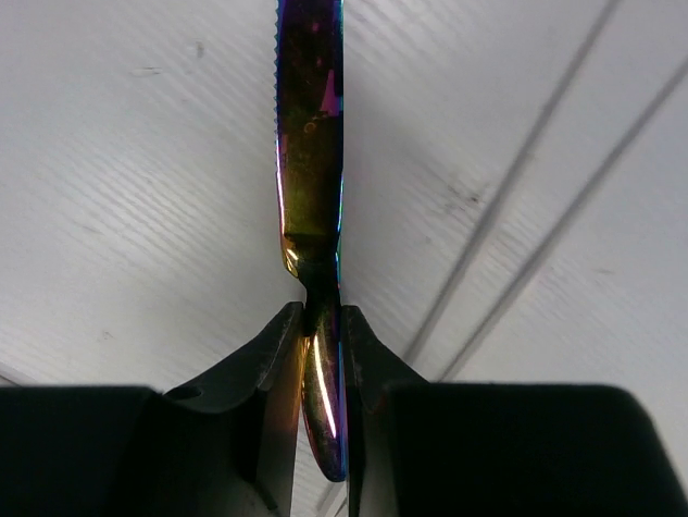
Of the iridescent purple knife @ <311, 160> and pixel <673, 267>, the camera is farther from pixel <673, 267>.
Straight-line distance, pixel <576, 372> to the iridescent purple knife @ <311, 160>: 5 inches.
The camera depth at pixel <251, 345> is 4 inches.
The distance from the camera to pixel <96, 310> is 6 inches.
In this image, the depth of pixel <391, 69> is roughly 5 inches.
From where the picture was taken, pixel <576, 372> is about 7 inches away.
Seen from the camera, pixel <541, 187> lies at a depth of 6 inches.
The distance from pixel <541, 187> to pixel <96, 310> is 6 inches.
